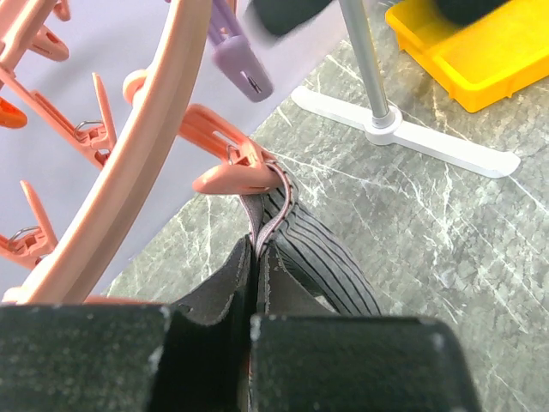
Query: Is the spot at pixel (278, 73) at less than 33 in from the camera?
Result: yes
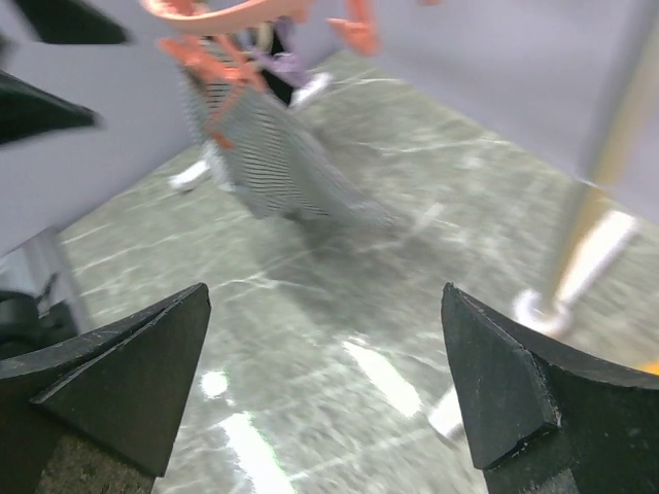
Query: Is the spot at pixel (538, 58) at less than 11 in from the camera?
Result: no
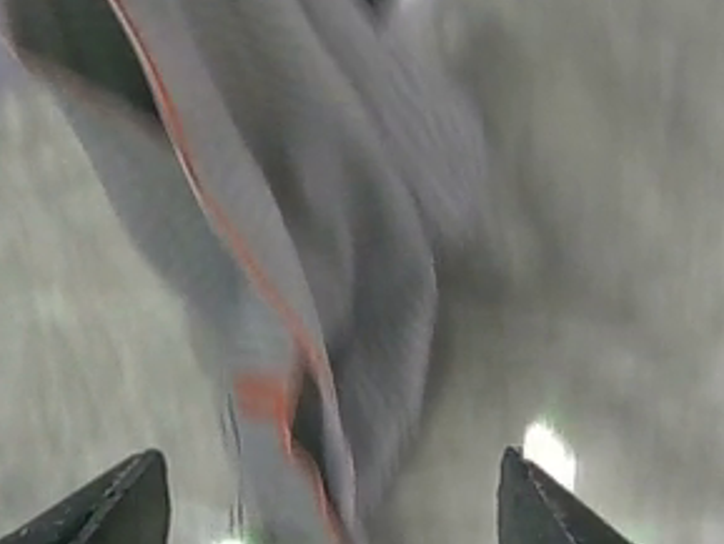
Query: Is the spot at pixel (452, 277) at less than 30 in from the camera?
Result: yes
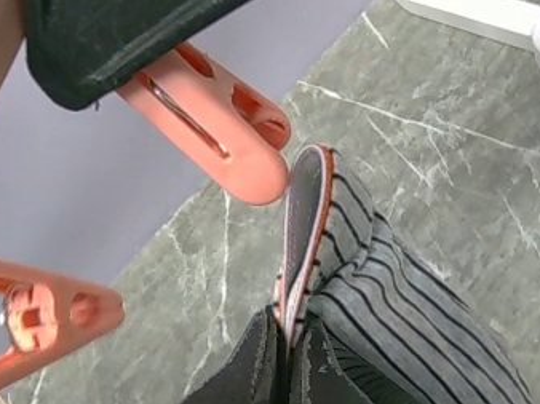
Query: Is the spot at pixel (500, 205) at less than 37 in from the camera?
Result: yes
